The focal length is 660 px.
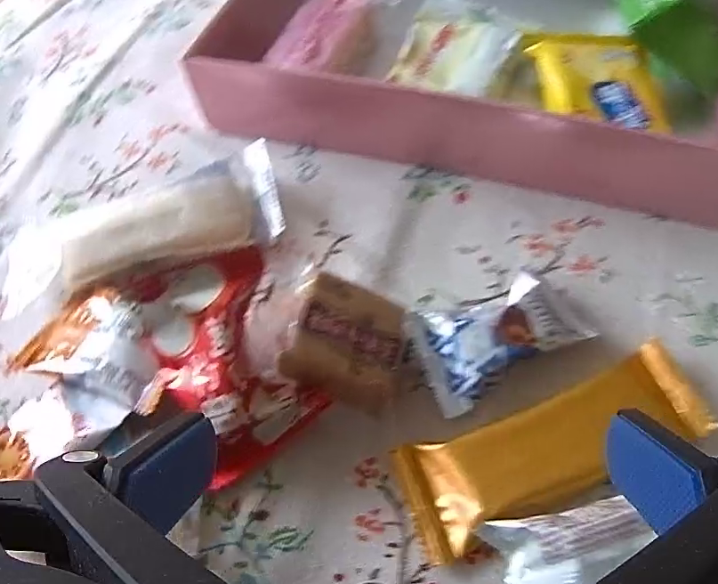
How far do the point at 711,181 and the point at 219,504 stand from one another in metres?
0.22

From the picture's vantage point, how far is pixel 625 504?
17.7 centimetres

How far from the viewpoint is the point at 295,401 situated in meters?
0.22

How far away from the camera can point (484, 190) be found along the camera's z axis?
280mm

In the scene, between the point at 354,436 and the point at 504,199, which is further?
the point at 504,199

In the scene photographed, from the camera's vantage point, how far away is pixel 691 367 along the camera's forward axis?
0.736 ft

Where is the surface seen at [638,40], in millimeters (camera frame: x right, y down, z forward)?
(132, -120, 281)

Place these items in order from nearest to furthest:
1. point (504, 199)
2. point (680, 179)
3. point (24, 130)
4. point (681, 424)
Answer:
point (681, 424), point (680, 179), point (504, 199), point (24, 130)

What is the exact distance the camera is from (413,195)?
0.28m

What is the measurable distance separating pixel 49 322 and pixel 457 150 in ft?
0.63

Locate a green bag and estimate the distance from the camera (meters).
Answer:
(661, 10), 0.271 meters

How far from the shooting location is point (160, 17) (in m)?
0.38

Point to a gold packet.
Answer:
(545,446)

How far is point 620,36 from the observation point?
0.964 ft

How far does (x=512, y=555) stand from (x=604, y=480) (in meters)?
0.04

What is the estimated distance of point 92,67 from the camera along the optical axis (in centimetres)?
36.3

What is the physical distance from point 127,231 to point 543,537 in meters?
0.20

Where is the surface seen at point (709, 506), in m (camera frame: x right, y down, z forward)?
(0.043, 0.028, 0.072)

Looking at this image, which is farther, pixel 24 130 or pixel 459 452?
pixel 24 130

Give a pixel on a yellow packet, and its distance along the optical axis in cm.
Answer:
[599, 81], 27.6 cm
